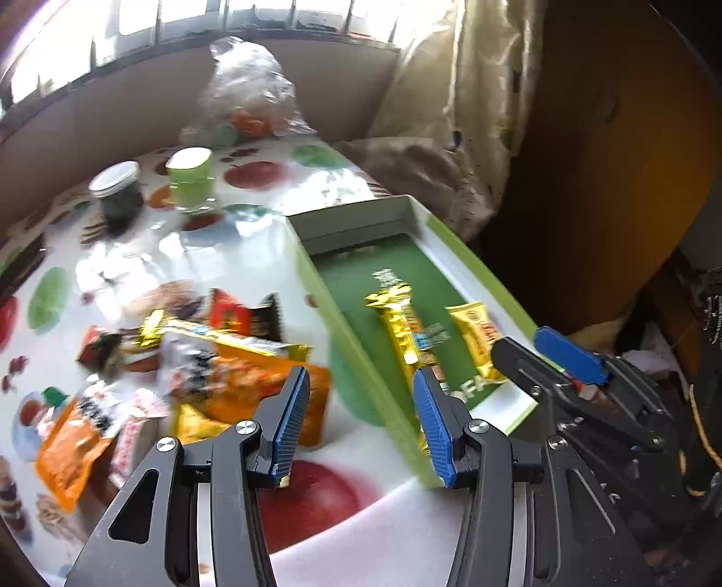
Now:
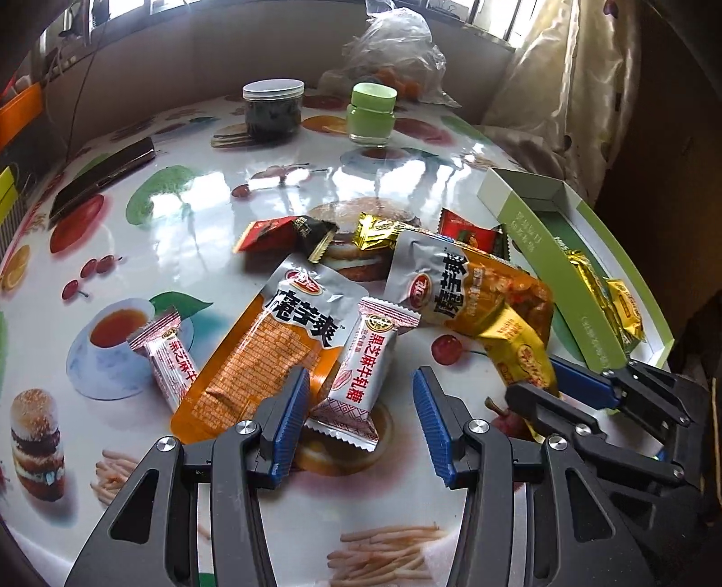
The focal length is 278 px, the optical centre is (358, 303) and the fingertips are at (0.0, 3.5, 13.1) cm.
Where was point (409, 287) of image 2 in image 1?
[170, 383]
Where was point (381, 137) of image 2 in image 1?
[203, 204]
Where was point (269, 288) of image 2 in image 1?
[80, 394]
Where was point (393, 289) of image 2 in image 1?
[161, 383]
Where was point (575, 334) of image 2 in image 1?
[373, 405]
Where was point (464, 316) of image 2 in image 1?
[212, 408]
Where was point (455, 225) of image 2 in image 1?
[223, 306]
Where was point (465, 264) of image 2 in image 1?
[210, 361]
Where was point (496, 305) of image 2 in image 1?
[239, 397]
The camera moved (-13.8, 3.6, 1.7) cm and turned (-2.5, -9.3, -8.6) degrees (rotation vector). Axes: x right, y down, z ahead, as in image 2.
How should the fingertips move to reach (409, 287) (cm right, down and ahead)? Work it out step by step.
Same point in image 1: (170, 383)
Lens distortion: too large to triangulate
Depth by eye ~ 15.5 cm
Right of the camera = (x - centre x) * depth / focal length = (409 - 358) * 15.5 / 278 = 2.8 cm
Down from the camera = (y - centre y) * depth / focal length = (287 - 303) * 15.5 / 278 = -0.9 cm
From the fingertips = (right, down, depth) - fingertips = (2.8, -0.9, 15.5) - (0.0, 3.5, 13.1) = (2.8, -4.4, 2.4) cm
If I closed now, would that point be between the fingertips? no
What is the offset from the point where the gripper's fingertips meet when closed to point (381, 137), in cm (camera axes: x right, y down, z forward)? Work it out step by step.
Same point in image 1: (203, 204)
Lens distortion: too large to triangulate
Depth by eye ~ 26.8 cm
Right of the camera ~ 2.6 cm
Down from the camera ~ -18.3 cm
From the fingertips = (right, down, depth) - fingertips = (2.6, -18.3, 26.8) - (0.0, 3.5, 13.1) = (2.6, -21.8, 13.7) cm
If I closed now, would that point be between the fingertips? no
